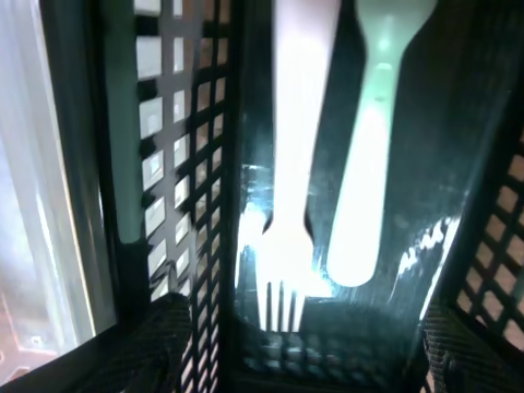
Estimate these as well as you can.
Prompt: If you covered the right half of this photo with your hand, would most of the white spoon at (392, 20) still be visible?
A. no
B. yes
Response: A.

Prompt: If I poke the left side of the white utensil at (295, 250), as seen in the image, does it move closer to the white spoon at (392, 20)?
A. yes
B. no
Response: A.

